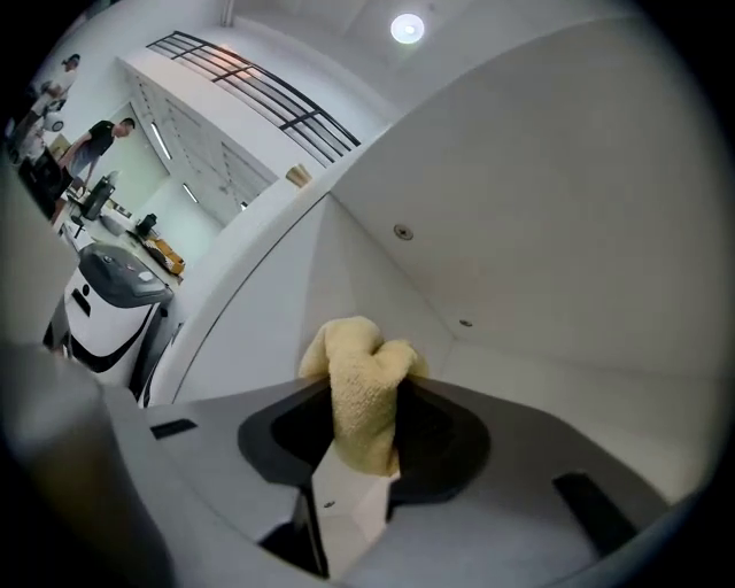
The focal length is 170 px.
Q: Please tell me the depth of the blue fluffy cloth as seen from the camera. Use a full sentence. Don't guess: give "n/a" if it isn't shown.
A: n/a
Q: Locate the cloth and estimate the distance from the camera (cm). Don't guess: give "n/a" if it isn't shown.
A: x=361, y=384, 7.0cm
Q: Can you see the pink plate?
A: No.
